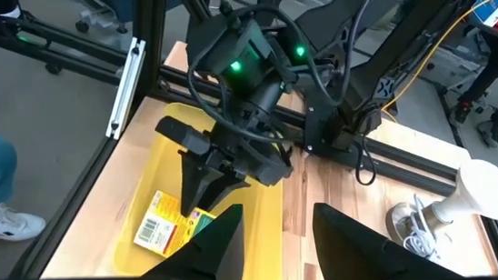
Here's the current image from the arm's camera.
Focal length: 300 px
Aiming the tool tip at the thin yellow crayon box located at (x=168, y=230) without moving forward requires 12.1cm left and 15.4cm down.
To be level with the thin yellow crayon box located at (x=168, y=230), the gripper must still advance 22.5cm.
